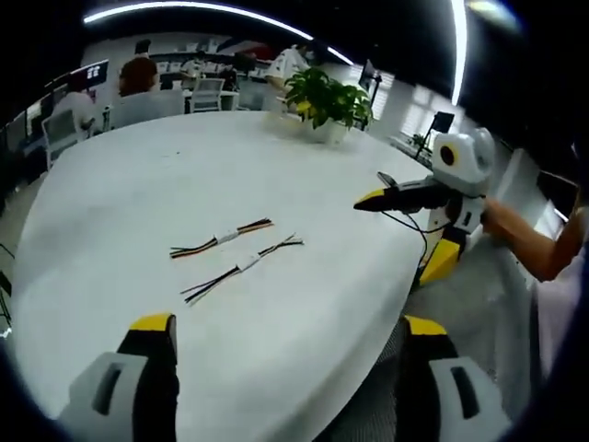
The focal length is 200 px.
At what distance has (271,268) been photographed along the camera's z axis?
0.786 ft

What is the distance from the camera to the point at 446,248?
5.49 inches

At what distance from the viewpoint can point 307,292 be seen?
0.224 meters

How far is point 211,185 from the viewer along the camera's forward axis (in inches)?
13.60

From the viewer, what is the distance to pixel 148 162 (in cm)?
36.3

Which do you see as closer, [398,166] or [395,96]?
[398,166]

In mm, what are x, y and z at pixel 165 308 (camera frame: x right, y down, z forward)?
(-134, 88, 158)

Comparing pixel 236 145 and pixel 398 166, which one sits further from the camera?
pixel 398 166

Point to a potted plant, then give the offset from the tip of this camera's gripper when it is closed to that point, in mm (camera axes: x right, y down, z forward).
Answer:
(323, 102), offset (127, -531, 508)

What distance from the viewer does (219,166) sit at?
41.2 centimetres

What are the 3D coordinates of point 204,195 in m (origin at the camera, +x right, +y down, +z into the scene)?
(-0.155, -0.054, 0.318)

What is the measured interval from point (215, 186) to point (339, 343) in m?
0.331

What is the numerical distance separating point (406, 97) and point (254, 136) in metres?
5.539

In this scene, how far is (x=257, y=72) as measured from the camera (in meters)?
4.415

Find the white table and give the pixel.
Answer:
[110,231]

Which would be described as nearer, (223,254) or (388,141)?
(223,254)

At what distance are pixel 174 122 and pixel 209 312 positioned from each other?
86.1cm

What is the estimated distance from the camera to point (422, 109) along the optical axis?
3.548m

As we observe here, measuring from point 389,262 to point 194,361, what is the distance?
1.046 ft
